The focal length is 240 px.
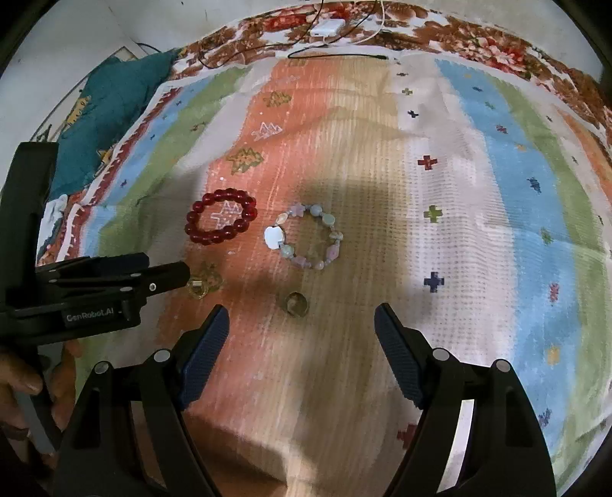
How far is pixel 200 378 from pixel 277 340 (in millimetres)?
95

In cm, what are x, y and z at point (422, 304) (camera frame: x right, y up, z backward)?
(8.5, -3.9, -15.4)

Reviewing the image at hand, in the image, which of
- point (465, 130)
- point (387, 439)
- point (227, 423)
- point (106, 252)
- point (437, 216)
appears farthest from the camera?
point (106, 252)

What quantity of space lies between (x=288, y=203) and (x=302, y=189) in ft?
0.067

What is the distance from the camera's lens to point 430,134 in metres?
0.216

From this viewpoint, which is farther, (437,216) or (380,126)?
(380,126)

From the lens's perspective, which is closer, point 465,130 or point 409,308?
point 409,308

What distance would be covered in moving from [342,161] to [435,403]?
0.213 metres

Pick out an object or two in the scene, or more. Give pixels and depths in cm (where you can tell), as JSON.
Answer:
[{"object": "striped cloth", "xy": [497, 190], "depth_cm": 16.7}, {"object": "gold ring", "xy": [199, 287]}, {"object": "teal cushion", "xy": [114, 99]}, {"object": "red bead bracelet", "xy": [221, 221]}, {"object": "white charger", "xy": [325, 27]}, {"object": "floral sheet", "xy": [477, 41]}]

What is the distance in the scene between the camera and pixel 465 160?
18.6 centimetres

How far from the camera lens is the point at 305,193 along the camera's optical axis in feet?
0.709

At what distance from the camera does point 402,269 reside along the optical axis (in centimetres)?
16.8

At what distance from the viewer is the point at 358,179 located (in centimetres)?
20.6

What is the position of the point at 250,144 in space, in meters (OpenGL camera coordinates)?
(-0.066, 0.129, -0.260)

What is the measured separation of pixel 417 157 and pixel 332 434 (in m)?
0.250

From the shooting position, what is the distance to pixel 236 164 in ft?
0.788

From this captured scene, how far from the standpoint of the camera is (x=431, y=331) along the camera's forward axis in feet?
0.472

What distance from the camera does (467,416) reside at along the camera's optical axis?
0.348 feet
